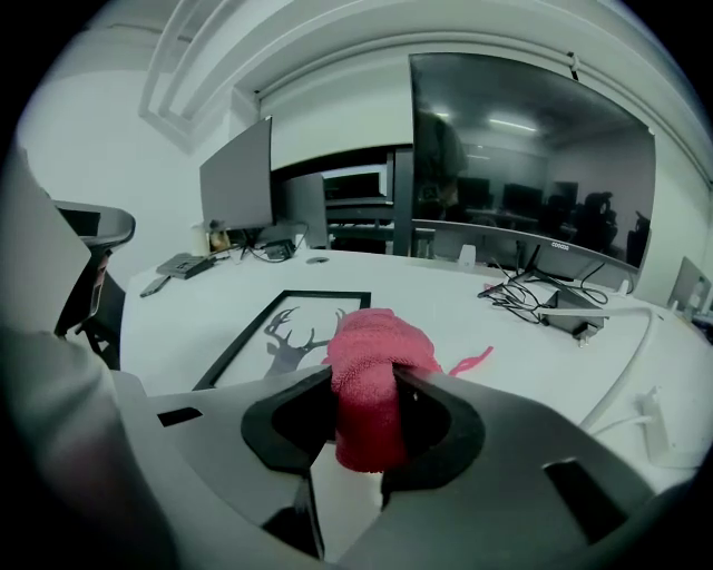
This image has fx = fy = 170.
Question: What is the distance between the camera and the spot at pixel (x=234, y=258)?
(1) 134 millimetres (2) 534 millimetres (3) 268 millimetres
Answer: (2)

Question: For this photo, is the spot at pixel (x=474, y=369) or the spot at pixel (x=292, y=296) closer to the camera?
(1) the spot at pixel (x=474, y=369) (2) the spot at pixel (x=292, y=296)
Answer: (1)

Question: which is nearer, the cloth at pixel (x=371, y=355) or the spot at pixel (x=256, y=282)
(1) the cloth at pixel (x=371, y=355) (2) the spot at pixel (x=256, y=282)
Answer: (1)

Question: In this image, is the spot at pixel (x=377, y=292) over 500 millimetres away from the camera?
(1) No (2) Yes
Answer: (1)

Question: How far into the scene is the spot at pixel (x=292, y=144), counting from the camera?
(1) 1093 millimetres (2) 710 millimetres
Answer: (2)

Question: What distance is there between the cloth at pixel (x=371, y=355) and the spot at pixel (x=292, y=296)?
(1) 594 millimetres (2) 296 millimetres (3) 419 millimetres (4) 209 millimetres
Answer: (4)

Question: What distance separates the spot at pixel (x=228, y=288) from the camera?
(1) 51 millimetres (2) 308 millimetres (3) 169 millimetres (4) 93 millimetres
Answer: (2)

